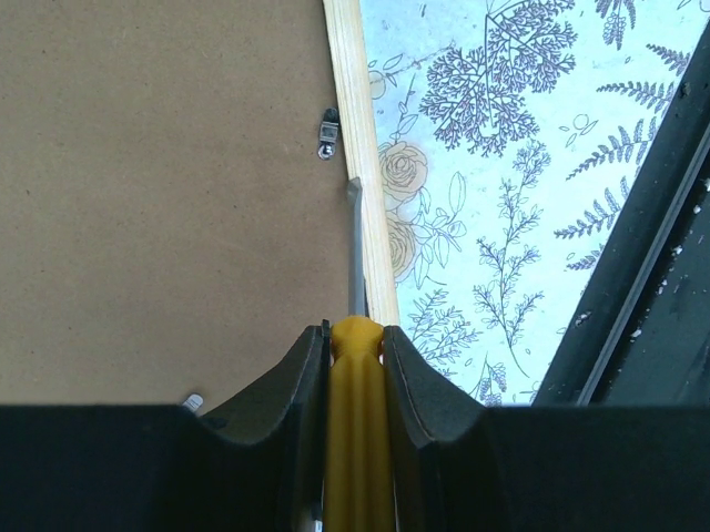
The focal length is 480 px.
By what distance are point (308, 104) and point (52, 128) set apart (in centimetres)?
12.0

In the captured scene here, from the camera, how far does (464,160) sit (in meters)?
0.236

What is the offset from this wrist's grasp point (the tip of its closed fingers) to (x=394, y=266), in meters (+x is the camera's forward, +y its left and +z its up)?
(0.103, -0.020, 0.020)

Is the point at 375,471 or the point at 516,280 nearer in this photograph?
the point at 375,471

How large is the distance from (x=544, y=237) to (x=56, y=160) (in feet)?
0.799

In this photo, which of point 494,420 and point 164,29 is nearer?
point 494,420

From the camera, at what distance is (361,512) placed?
0.300 ft

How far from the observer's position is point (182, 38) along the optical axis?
0.693 ft

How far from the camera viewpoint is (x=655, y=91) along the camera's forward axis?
0.225 metres

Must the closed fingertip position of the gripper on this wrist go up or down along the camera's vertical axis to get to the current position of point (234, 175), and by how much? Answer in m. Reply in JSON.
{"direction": "up", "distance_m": 0.063}

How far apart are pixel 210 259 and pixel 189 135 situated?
6.0cm

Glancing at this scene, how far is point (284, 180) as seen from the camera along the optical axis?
0.229m

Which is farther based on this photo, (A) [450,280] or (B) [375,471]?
(A) [450,280]

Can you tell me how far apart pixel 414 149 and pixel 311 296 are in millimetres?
90

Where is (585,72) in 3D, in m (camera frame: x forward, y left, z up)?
(0.223, -0.109, 0.092)

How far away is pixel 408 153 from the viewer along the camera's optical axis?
235mm

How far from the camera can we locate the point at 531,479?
0.099ft

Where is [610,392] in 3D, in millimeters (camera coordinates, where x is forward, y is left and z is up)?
(272, -149, -74)

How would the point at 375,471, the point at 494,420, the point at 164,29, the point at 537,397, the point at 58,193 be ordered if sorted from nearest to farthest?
the point at 494,420 → the point at 375,471 → the point at 164,29 → the point at 58,193 → the point at 537,397

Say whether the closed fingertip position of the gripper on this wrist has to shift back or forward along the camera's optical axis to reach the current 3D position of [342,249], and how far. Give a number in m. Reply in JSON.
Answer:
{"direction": "forward", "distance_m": 0.090}

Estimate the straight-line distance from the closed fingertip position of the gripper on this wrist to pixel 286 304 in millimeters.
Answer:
105

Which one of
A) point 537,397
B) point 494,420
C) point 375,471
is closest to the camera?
point 494,420

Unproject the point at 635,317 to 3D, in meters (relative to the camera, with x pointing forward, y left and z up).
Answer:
(0.260, -0.156, -0.029)

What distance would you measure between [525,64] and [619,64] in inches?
1.76

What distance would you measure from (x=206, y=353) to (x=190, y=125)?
11.7cm

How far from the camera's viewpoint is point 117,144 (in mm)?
225

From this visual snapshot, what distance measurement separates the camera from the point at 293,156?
22.6 centimetres
